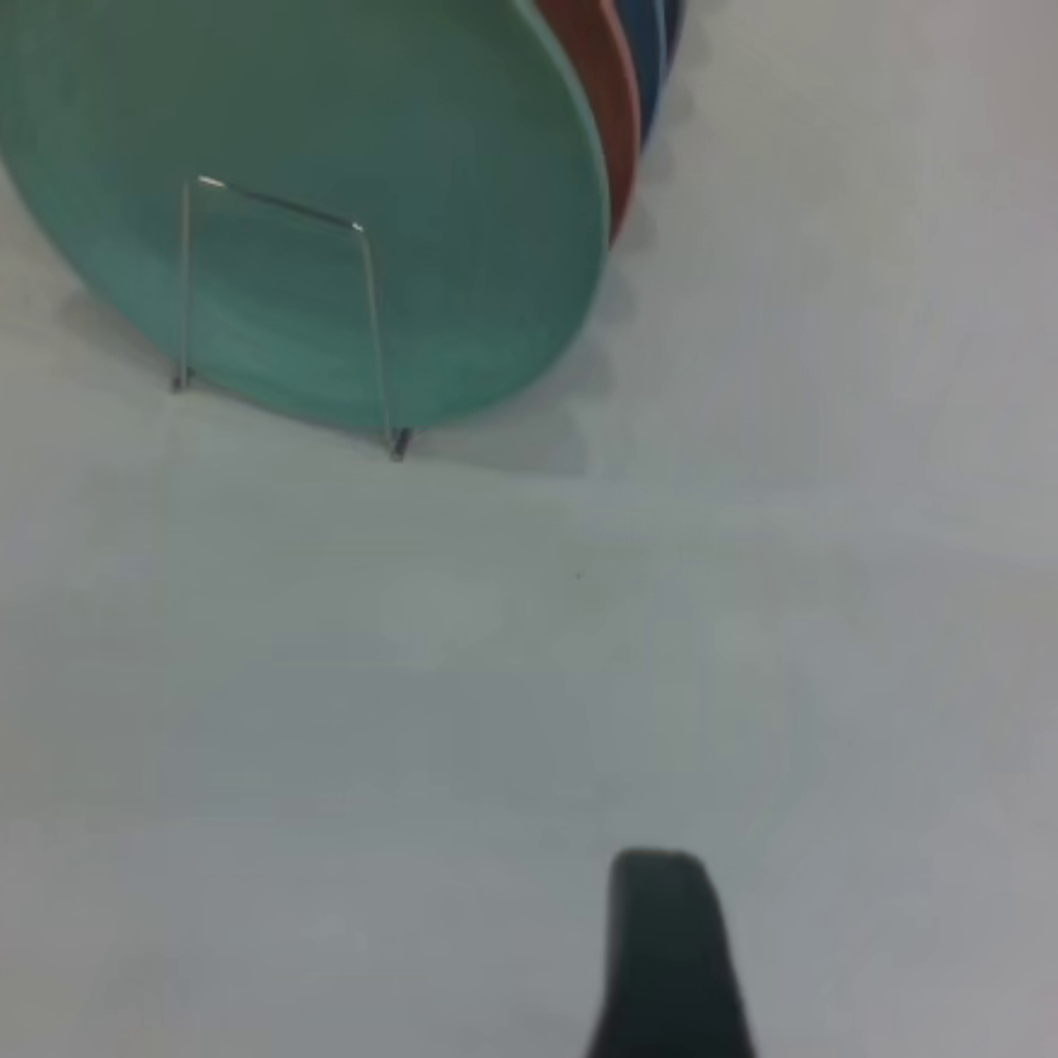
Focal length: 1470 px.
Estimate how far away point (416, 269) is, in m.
0.497
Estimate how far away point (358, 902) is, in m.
0.436
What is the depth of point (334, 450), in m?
0.522
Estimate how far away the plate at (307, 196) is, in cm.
50.2
